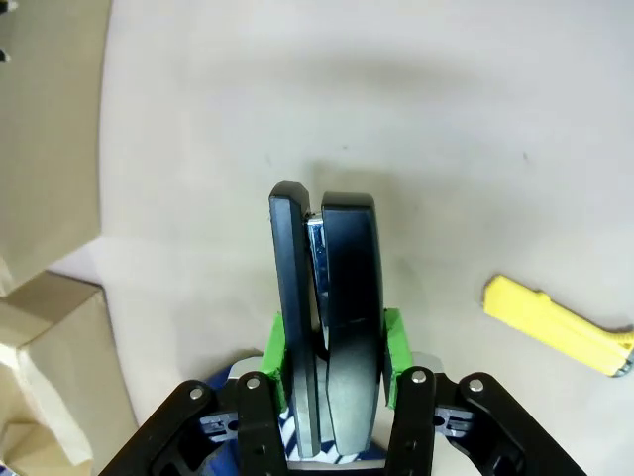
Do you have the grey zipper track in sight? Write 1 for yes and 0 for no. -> 0
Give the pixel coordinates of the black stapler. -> (x=327, y=297)
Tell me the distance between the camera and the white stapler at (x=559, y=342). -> There isn't a white stapler in this view.
